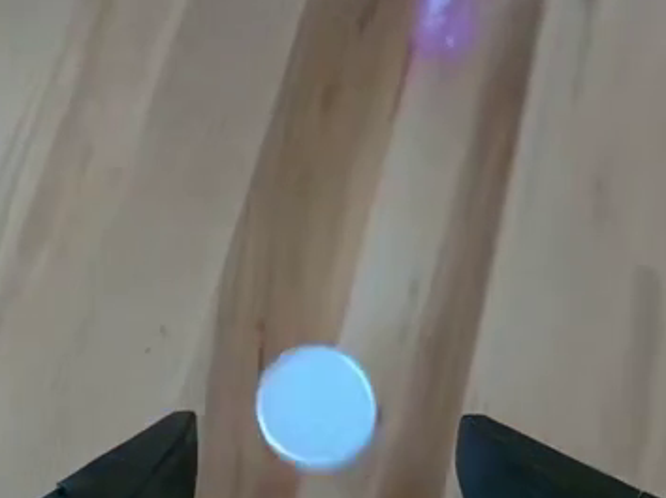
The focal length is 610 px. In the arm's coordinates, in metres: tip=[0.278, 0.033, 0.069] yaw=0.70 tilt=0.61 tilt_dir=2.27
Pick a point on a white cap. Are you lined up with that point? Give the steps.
White cap: at (315, 401)
Spot straight below the gripper: (332, 453)
Error right in the picture ≈ -0.003 m
Error up in the picture ≈ 0.012 m
Picture right, in the arm's axes = (cos(yaw), sin(yaw)) = (cos(0.70), sin(0.70)) = (0.765, 0.644)
Picture up, in the arm's axes = (-sin(yaw), cos(yaw)) = (-0.644, 0.765)
Move = error right × picture right + error up × picture up = -0.003 × (0.765, 0.644) + 0.012 × (-0.644, 0.765) = (-0.010, 0.007) m
Target = tip + move = (0.278, 0.033) + (-0.010, 0.007) = (0.268, 0.040) m
Distance to move = √((-0.010)² + 0.007²) = 0.012 m
Lined up (within 0.02 m)? 0.012 < 0.02, so yes
